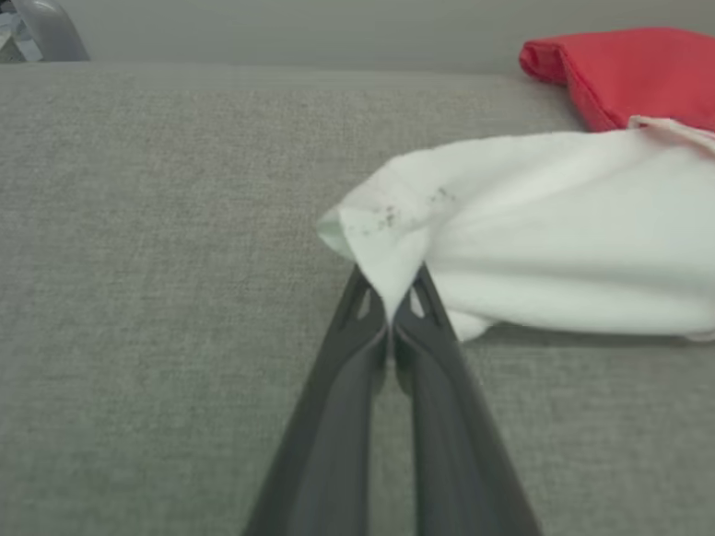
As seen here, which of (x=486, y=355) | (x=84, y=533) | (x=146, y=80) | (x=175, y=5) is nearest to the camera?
(x=84, y=533)

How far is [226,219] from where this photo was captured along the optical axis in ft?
0.480

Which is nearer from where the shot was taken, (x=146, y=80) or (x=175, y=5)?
(x=146, y=80)

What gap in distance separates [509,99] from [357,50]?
24.3 centimetres

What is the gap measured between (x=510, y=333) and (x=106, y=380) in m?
0.108

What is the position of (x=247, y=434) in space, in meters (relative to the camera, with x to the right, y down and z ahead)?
(-0.026, 0.040, 0.112)

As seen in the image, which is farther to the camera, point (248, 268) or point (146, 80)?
point (146, 80)

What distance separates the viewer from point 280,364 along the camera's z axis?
121 millimetres

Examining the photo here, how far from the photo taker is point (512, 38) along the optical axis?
0.374 m

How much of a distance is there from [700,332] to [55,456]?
170 mm

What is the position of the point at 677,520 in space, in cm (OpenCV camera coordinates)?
(7.6, 6.1, 10.7)

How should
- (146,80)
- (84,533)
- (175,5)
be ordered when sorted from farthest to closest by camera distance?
(175,5), (146,80), (84,533)

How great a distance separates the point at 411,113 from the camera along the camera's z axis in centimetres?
18.8

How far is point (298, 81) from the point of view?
197 mm

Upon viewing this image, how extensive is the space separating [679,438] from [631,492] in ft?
0.071

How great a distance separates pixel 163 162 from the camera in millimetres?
160

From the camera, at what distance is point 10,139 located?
164mm

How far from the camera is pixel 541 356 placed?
0.126m

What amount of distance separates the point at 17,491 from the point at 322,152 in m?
0.129

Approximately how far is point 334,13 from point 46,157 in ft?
0.971

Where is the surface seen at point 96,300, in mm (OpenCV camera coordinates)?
(-73, 9, 129)

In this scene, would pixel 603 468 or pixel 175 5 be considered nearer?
pixel 603 468

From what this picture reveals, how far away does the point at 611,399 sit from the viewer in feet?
0.397
